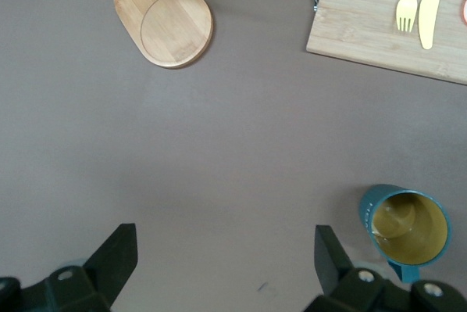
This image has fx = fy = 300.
(1) With 100 millimeters more along my pointing direction, would I still be short of the cup @ (405, 230)?
Solution: Yep.
(2) Does the cup @ (405, 230) lie left or right of the jaws?
Solution: Right.
